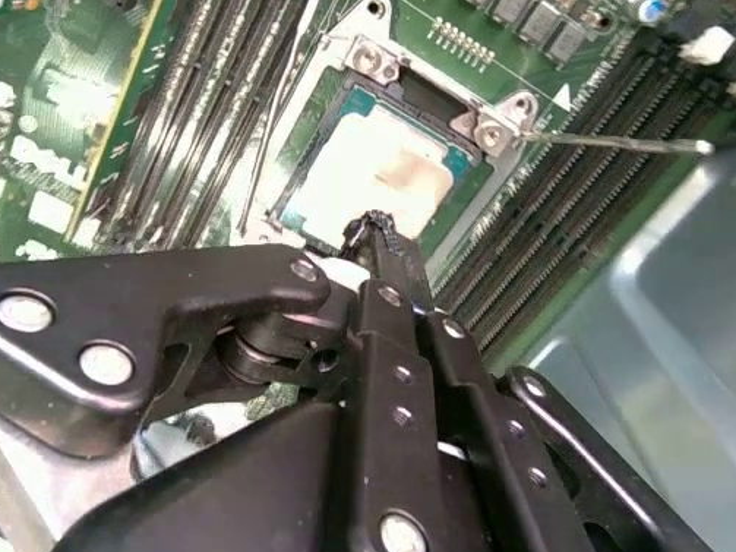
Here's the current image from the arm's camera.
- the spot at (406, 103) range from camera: 19 centimeters
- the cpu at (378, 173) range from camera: 19 centimeters
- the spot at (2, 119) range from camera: 19 centimeters
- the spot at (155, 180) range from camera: 20 centimeters
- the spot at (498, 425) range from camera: 10 centimeters
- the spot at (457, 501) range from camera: 9 centimeters
